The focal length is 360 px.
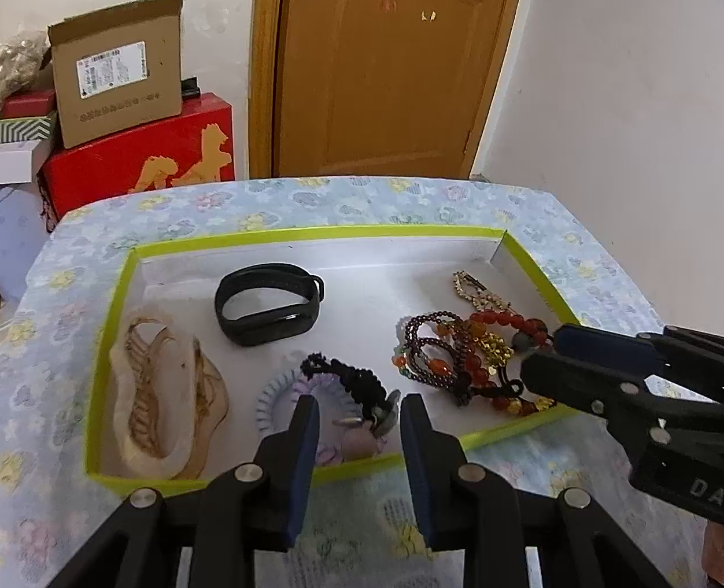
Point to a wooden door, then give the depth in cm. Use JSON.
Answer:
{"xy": [392, 60], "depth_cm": 84.9}

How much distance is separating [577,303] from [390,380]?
194mm

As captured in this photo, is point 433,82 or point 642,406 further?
point 433,82

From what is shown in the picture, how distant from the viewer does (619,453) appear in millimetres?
170

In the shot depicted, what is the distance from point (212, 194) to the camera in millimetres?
307

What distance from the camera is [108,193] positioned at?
544mm

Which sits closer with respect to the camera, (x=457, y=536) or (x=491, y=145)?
(x=457, y=536)

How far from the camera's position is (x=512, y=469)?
0.530ft

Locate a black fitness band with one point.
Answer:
[271,309]

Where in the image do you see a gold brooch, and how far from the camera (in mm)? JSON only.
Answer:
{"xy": [479, 288], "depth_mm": 248}

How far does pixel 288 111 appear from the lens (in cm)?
80.7

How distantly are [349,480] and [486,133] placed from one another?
1.458 meters

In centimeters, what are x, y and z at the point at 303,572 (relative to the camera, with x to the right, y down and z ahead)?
(-2.4, 11.7, 11.5)

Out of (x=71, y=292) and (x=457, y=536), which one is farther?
(x=71, y=292)

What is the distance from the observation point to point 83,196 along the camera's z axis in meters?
0.506

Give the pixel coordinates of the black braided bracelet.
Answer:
[348,378]

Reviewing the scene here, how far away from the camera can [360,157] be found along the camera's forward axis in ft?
3.415

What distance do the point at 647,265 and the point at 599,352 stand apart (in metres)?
1.132

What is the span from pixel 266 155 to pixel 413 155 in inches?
20.69

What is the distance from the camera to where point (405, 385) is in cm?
19.1

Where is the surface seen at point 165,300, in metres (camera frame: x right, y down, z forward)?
(-0.129, 0.003, 0.208)
